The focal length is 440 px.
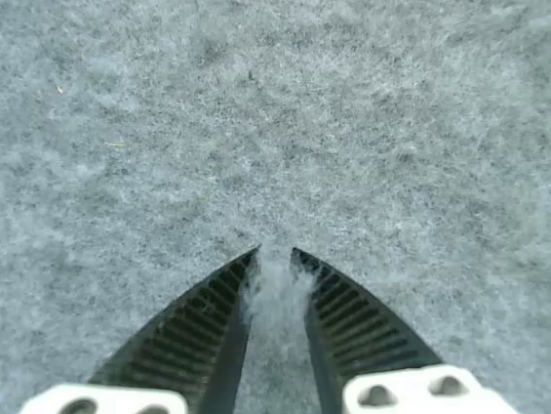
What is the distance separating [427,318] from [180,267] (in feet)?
0.258

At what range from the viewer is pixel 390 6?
0.145 m

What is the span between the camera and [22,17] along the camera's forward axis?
15.2 centimetres

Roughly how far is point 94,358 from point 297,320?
0.216 feet

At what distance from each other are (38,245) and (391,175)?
4.56 inches

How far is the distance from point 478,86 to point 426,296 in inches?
2.75

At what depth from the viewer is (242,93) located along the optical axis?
14.6 centimetres

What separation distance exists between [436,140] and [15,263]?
14.1 cm

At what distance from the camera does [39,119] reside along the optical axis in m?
0.147

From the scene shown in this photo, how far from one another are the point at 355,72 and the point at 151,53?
6.9cm

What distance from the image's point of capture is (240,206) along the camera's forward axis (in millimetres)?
142

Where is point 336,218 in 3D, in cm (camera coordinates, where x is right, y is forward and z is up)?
(2.0, 14.0, -0.4)

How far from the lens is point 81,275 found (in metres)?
0.143

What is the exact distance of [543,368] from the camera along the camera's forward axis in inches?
5.24

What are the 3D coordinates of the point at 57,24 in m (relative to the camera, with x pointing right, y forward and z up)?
(-0.074, 0.151, 0.062)

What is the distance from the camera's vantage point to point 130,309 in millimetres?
142

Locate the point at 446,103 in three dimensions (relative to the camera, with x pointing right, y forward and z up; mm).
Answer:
(56, 142, 34)

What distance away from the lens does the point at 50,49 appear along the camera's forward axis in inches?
5.89
